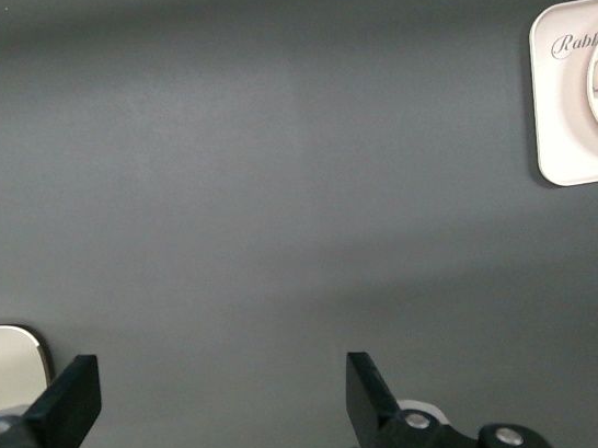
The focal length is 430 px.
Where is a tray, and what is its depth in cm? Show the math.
Position in the image: (565, 129)
Opposite edges: (563, 3), (563, 185)
Size in pixels = 185 - 3 = 182 px
Physical size ≈ 22.3 cm
Depth = focal length · physical size / size in pixels = 430 · 22.3 / 182 = 52.7 cm
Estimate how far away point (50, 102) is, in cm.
55.8
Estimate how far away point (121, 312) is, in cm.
59.4
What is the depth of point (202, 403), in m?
0.607
